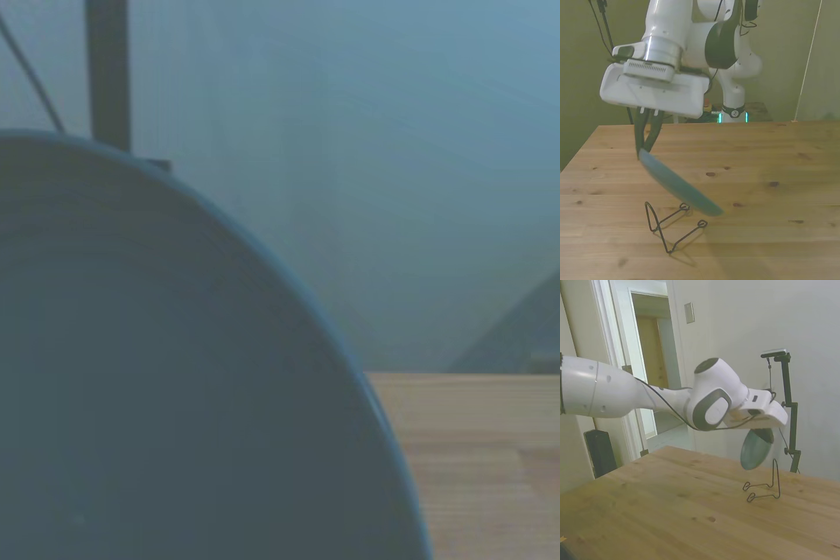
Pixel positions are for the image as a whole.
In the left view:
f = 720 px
Query: Quick one: depth of pixel x=24, y=28?
a: 106.9 centimetres
b: 61.1 centimetres
Result: b
Query: Quick one: depth of pixel x=433, y=99?
a: 132.1 centimetres
b: 18.3 centimetres
c: 35.4 centimetres
d: 68.4 centimetres
Result: d
Query: Quick one: depth of pixel x=450, y=205?
a: 216.6 centimetres
b: 46.6 centimetres
c: 129.8 centimetres
d: 77.8 centimetres
Result: d
Query: Quick one: depth of pixel x=359, y=164?
a: 39.4 centimetres
b: 71.7 centimetres
Result: b
Query: Quick one: depth of pixel x=497, y=252?
a: 84.5 centimetres
b: 46.1 centimetres
Result: a
